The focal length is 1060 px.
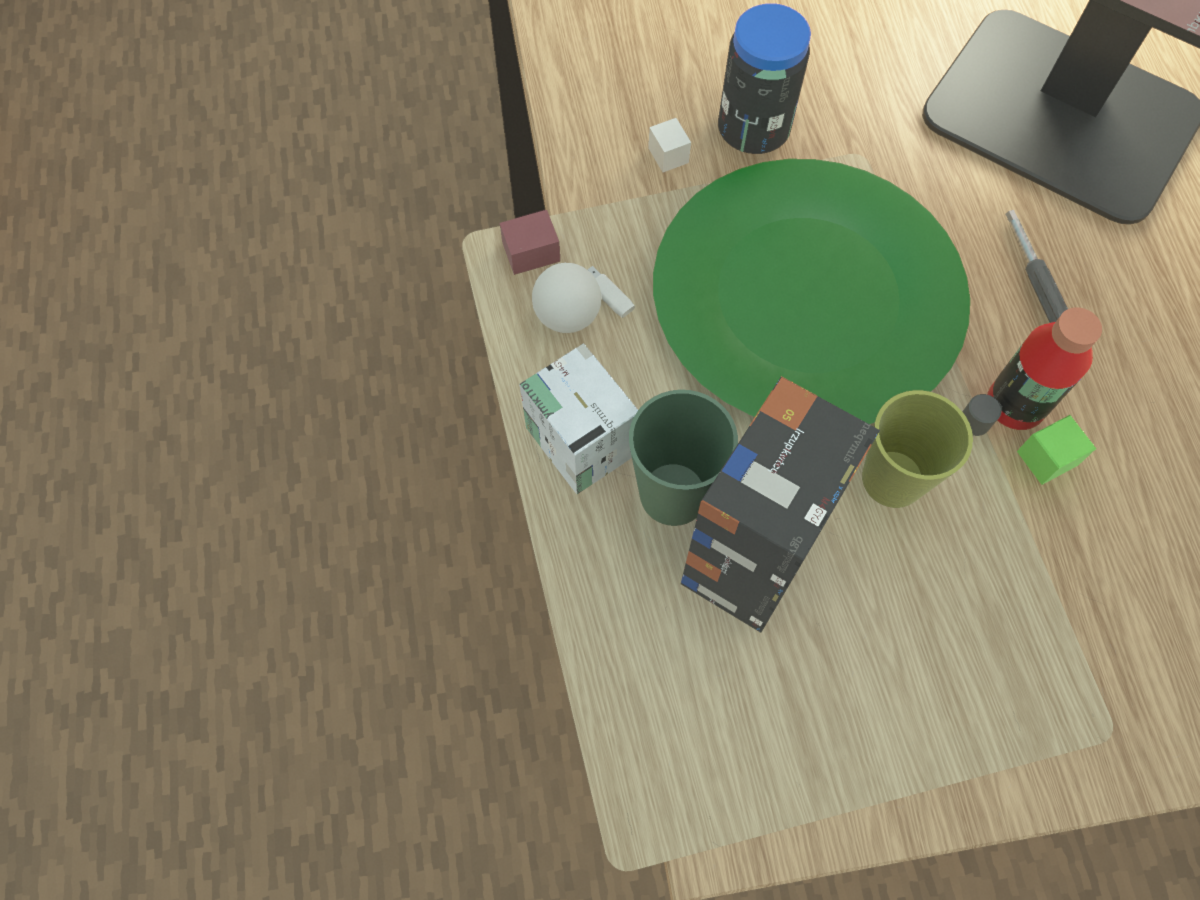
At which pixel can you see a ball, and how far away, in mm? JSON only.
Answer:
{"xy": [566, 297], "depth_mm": 835}

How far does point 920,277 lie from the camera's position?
89.4 centimetres

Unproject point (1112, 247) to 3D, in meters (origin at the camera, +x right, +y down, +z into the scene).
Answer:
(0.445, -0.176, 0.919)

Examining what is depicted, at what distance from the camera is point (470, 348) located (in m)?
1.808

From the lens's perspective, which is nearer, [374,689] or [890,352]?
[890,352]

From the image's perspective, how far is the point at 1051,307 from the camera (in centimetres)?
87.7

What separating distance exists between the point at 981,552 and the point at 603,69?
557mm

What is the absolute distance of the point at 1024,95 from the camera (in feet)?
3.191

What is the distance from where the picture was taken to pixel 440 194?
193.5 cm

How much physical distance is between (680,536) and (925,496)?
0.195 m

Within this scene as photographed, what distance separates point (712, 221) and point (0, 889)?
1349mm

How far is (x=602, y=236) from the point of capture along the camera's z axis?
36.29 inches

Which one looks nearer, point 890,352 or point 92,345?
point 890,352

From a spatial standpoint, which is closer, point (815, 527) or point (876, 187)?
point (815, 527)

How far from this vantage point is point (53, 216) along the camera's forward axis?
1.915 meters

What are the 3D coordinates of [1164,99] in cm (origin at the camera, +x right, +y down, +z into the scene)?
(51.8, -32.2, 97.1)

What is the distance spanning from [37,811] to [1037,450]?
4.691ft

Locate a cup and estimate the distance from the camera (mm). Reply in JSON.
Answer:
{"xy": [679, 452], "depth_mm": 815}

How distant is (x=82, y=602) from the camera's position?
1.630 meters
